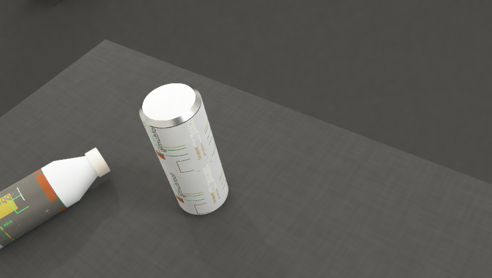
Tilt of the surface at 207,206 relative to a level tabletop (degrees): 90
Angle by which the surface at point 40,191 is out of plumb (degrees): 51
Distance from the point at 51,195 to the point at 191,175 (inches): 6.1
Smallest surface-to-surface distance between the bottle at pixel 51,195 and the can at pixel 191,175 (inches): 3.1
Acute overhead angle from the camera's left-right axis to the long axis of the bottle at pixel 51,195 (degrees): 36
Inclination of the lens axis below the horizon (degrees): 46
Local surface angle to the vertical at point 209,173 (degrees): 0
